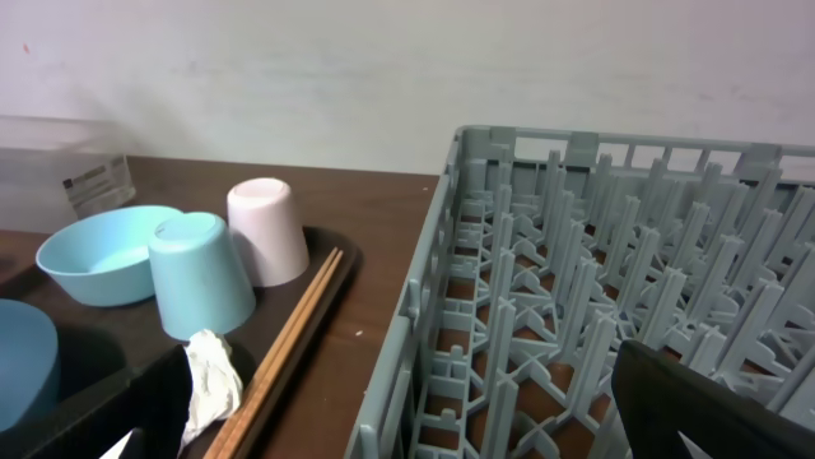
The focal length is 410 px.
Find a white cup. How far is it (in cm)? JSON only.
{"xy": [264, 218], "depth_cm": 35.7}
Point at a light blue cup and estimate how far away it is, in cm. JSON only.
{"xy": [205, 297], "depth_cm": 31.3}
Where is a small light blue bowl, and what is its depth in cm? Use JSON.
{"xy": [92, 256], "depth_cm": 40.4}
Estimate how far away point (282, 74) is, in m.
0.590
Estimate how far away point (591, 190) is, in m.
0.502
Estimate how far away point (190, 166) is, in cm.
65.4
